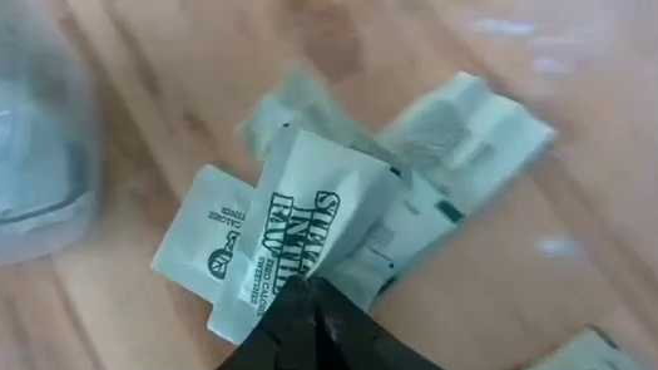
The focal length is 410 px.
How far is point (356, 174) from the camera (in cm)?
10.3
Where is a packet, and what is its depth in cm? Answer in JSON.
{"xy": [196, 248], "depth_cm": 11.7}
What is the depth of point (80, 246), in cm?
12.6
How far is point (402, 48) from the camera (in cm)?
12.2
